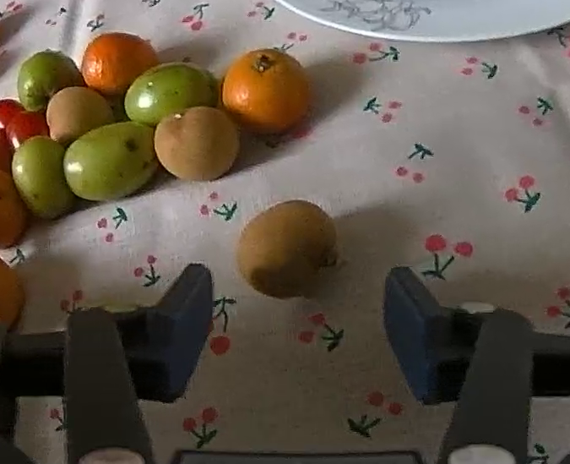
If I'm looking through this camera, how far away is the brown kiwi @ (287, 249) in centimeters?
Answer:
Approximately 17.6 cm.
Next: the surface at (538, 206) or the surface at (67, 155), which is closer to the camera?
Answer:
The surface at (538, 206).
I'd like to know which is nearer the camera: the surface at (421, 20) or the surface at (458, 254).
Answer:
The surface at (458, 254).
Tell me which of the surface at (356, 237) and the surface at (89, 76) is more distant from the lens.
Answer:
The surface at (89, 76).
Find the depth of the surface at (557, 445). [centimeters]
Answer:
Approximately 14.1 cm.
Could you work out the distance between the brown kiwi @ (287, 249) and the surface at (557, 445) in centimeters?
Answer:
Approximately 9.0 cm.
